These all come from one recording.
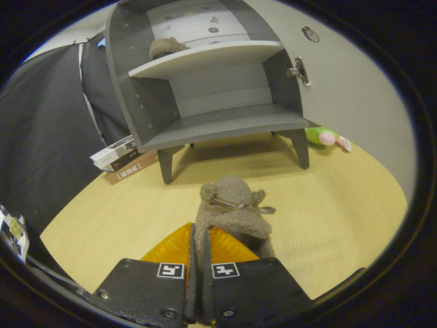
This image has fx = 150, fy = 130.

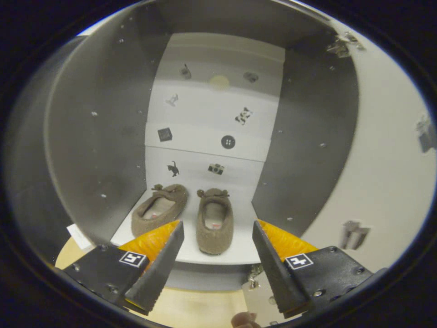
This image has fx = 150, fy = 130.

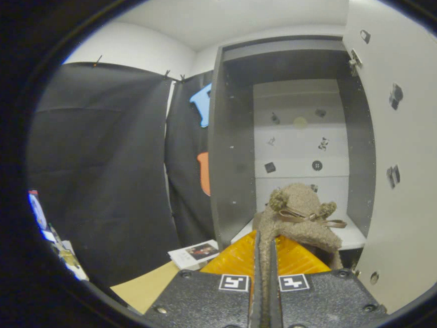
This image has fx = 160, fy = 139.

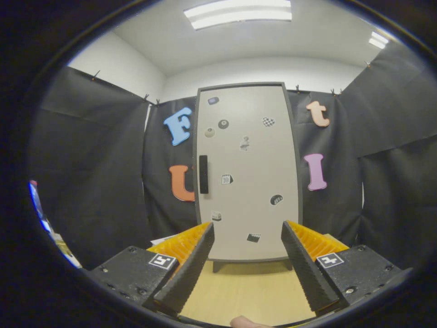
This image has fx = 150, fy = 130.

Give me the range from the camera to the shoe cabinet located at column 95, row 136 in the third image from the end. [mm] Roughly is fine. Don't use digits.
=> one hundred seventy-four millimetres
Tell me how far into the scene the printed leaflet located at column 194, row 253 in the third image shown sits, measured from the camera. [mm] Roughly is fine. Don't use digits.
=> six hundred millimetres
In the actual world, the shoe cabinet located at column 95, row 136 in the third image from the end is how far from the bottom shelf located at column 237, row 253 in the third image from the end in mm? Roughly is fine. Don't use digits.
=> three hundred fifty-seven millimetres
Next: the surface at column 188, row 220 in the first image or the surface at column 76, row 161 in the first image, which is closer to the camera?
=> the surface at column 188, row 220 in the first image
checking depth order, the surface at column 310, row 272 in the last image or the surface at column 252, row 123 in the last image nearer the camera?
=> the surface at column 310, row 272 in the last image
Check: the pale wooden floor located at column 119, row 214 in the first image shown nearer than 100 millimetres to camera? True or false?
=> false
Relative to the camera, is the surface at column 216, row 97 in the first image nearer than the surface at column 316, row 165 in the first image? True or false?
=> false
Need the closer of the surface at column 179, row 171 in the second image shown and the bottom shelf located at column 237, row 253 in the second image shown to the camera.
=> the bottom shelf located at column 237, row 253 in the second image shown
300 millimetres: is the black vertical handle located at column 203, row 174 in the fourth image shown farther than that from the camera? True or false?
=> true
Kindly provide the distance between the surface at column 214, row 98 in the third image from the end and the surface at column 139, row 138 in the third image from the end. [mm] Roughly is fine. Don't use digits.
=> two hundred twenty-nine millimetres
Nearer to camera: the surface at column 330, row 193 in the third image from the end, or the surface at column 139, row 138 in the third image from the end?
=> the surface at column 330, row 193 in the third image from the end
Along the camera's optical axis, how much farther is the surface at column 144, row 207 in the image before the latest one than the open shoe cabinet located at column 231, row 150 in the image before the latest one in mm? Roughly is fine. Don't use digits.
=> four hundred eighty-four millimetres
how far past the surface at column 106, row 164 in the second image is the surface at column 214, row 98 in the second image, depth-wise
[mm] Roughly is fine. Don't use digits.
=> one hundred forty millimetres
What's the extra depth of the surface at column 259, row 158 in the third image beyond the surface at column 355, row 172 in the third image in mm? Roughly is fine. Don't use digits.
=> two hundred forty-four millimetres
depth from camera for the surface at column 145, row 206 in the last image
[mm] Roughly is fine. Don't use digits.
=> one thousand one hundred fifty-three millimetres
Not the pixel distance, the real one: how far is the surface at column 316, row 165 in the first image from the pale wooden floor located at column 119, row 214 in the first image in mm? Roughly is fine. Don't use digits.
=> four hundred sixty-eight millimetres
